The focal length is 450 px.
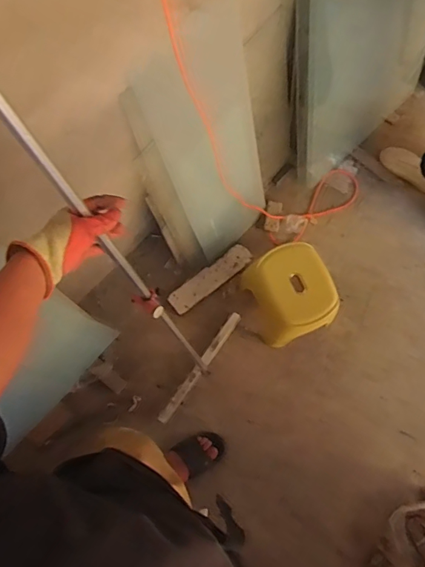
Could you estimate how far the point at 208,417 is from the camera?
1.585m

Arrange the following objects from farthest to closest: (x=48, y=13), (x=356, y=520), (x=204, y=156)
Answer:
(x=356, y=520) > (x=204, y=156) > (x=48, y=13)

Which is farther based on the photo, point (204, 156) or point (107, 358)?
point (107, 358)

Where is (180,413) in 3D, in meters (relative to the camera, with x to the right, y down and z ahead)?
(-0.110, 0.449, 1.570)

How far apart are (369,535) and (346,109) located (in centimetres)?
156.7

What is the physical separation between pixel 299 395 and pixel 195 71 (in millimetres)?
1076

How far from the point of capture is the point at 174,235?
144.6 centimetres

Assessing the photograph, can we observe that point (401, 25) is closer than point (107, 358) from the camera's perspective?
No

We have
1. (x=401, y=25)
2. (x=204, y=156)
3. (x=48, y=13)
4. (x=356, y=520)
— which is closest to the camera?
(x=48, y=13)

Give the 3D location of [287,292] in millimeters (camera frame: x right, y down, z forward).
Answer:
(235, 29, 1427)

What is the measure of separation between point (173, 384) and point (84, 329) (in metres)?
0.383

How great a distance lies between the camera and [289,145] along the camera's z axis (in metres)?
1.635

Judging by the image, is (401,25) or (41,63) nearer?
(41,63)

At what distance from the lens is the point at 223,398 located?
5.245 ft

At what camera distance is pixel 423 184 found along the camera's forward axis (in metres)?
1.682

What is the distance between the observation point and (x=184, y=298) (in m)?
1.612

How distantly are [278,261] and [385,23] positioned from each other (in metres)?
1.154

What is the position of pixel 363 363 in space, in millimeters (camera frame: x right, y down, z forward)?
(521, 277, 1566)

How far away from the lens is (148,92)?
962 mm

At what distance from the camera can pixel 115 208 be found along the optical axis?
73.6 centimetres

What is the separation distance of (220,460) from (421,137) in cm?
141.6

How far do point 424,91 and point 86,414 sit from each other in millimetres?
1780

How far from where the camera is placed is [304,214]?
170.6 cm
